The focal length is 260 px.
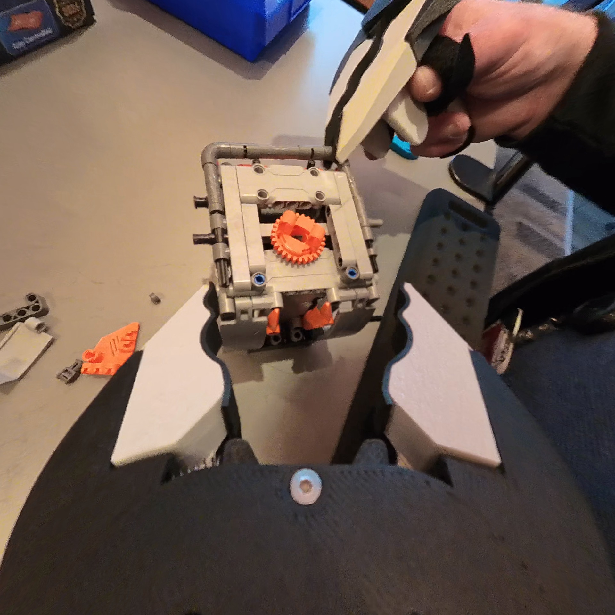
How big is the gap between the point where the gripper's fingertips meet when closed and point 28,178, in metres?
0.250

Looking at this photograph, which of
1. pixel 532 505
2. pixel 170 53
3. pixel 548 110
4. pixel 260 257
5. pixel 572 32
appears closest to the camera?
pixel 532 505

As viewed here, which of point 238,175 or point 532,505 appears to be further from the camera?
point 238,175

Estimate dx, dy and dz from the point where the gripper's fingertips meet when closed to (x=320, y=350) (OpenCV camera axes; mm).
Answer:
(11, 53, 76)

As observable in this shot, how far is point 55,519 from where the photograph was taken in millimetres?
48

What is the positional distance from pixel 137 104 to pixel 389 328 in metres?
0.329

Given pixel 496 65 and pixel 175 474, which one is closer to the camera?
pixel 175 474

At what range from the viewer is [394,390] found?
7.2 centimetres

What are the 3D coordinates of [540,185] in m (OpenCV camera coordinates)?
(1.969, -1.031, 2.183)

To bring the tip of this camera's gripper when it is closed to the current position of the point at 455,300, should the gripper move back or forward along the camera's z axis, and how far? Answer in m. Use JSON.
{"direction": "forward", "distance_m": 0.105}

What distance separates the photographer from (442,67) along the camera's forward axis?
6.02 inches

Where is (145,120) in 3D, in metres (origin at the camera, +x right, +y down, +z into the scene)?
(-0.158, -0.183, 0.252)

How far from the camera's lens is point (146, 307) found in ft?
0.666

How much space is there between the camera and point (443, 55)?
0.151m

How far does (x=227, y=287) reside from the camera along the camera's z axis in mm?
119

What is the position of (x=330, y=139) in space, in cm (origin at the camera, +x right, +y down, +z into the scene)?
(1.4, -10.7, 16.3)

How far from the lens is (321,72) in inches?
13.33

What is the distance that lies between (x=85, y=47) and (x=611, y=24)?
17.34 inches

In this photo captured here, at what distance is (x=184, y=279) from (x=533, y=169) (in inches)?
123.85

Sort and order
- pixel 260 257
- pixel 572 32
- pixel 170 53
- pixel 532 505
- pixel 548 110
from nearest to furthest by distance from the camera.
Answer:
pixel 532 505, pixel 260 257, pixel 572 32, pixel 548 110, pixel 170 53

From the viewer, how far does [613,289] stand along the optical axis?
192 mm

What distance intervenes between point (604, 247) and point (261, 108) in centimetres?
35.0

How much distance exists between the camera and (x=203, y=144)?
0.261 m

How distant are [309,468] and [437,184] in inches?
14.81

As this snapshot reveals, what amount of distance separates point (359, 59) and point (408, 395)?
0.714 ft

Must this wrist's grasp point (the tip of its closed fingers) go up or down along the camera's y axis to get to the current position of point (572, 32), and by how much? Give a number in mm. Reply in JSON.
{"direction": "up", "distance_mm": 163}

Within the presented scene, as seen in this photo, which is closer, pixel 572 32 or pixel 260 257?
pixel 260 257
